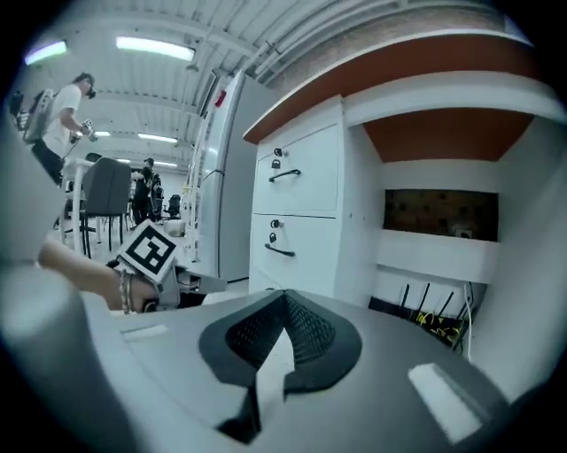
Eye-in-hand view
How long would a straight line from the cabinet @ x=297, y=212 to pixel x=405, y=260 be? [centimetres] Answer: Around 48.0 cm
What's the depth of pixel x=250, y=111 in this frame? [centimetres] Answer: Around 72.1 cm
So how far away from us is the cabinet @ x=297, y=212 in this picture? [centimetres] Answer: Around 29.3 cm
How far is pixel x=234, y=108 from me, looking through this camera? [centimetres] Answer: Around 64.6 cm
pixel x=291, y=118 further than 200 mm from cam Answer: Yes
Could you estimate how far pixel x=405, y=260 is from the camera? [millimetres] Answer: Around 405 mm
